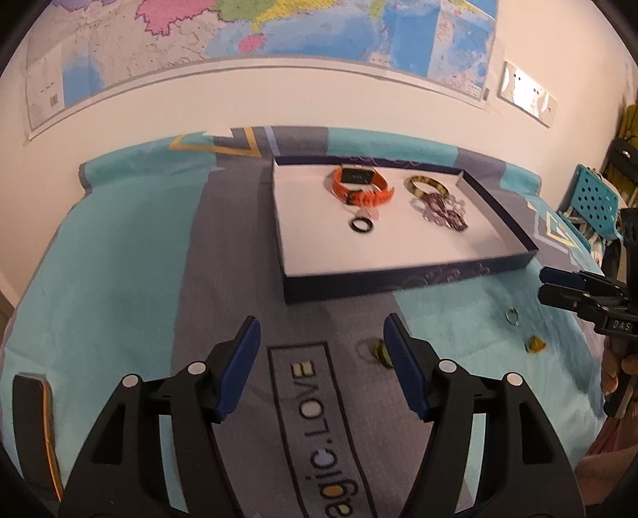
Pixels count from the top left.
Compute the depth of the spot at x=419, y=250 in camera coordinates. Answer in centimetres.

22.7

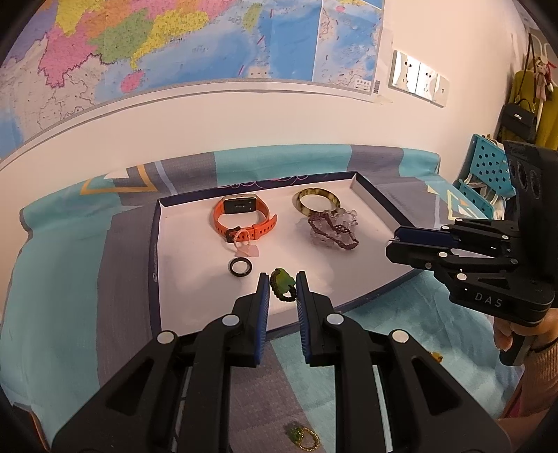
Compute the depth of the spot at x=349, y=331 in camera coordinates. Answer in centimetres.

7.0

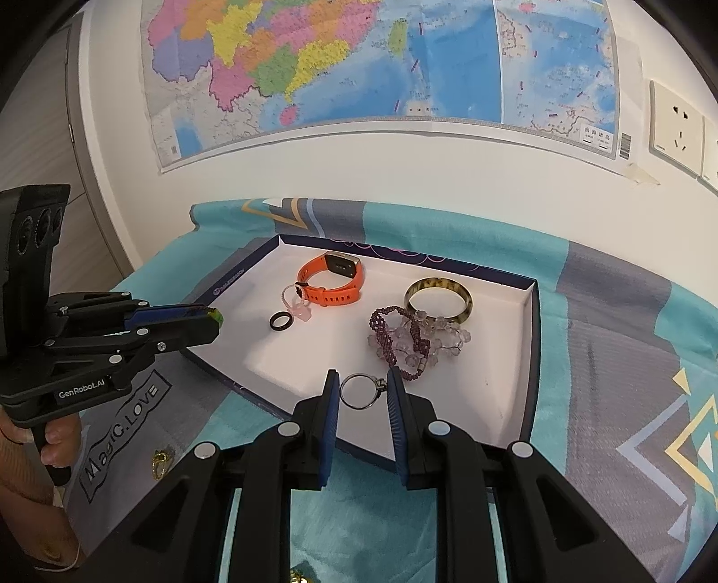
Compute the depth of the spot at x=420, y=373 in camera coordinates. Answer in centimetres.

18.7

